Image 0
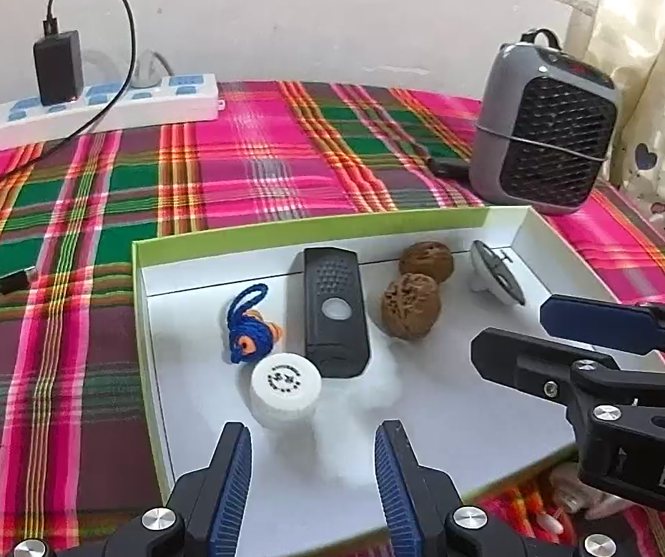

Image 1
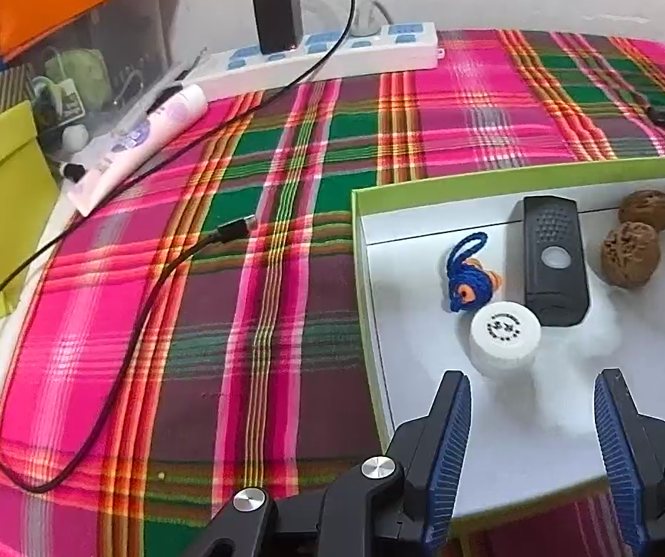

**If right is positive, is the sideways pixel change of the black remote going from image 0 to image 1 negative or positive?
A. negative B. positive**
B

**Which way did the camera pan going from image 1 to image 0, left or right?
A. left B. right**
B

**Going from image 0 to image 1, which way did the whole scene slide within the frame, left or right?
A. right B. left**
A

